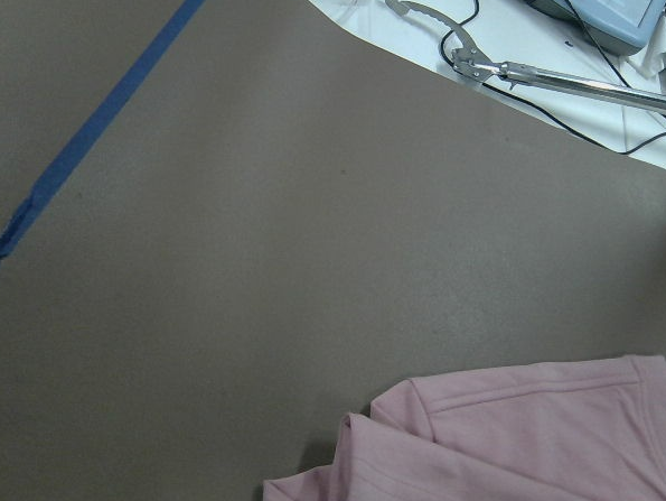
which nearer the point at <25, 184> or the point at <356, 136> = point at <25, 184>
measured depth of the point at <439, 182> (m) = 0.305
Distance (the point at <25, 184>, the point at <356, 136>) (m) = 0.170
depth of the point at <50, 140> (m) = 0.244
distance the point at <50, 140> to the point at <508, 481> (m) = 0.256
